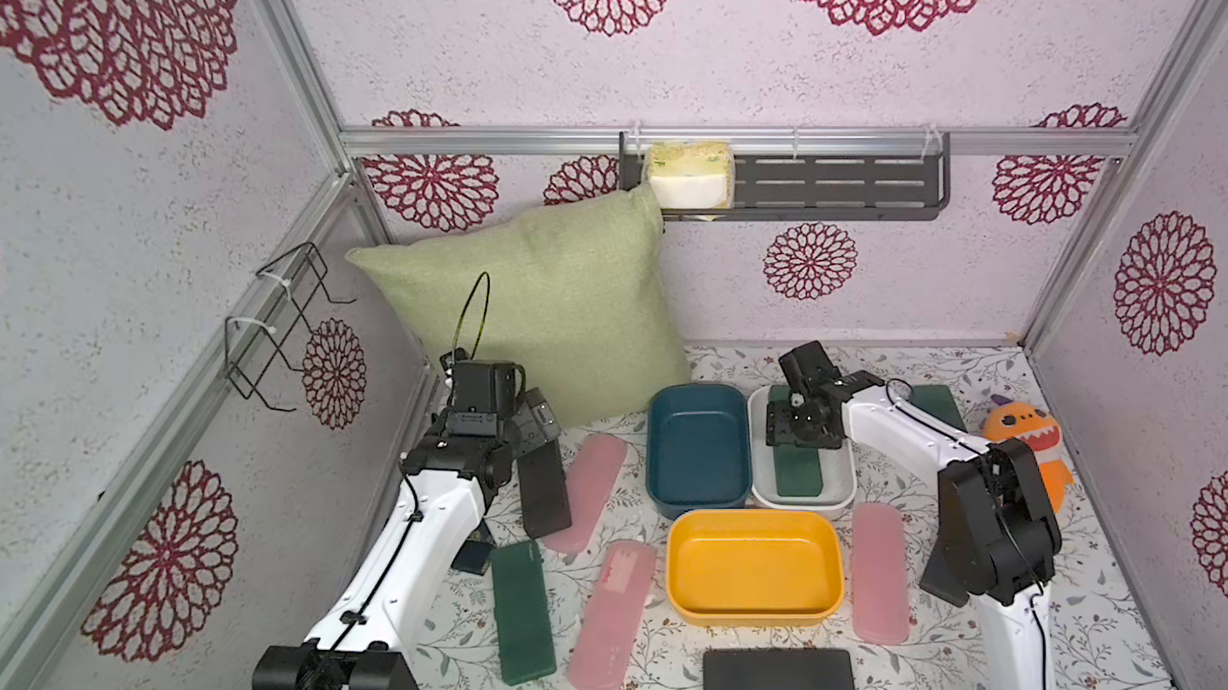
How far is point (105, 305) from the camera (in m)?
0.599
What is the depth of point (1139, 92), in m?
0.917
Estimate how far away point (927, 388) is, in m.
1.167
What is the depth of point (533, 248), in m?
0.874
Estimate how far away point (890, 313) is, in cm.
123.7
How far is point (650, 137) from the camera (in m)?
0.940
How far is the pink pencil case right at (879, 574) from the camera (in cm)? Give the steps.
Real span ≈ 22.4 cm
Edges: (879, 502), (879, 646)
Apparent span = 646 - 502 = 144 px
Focal length ≈ 630 px
Distance = focal length * real span / apparent span = 630 * 22.4 / 144 = 98.0 cm
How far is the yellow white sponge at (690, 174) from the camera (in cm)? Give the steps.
Real span ≈ 12.2 cm
Edges: (648, 174), (731, 174)
Apparent span = 731 - 648 = 83 px
Distance = focal length * real span / apparent span = 630 * 12.2 / 83 = 92.6 cm
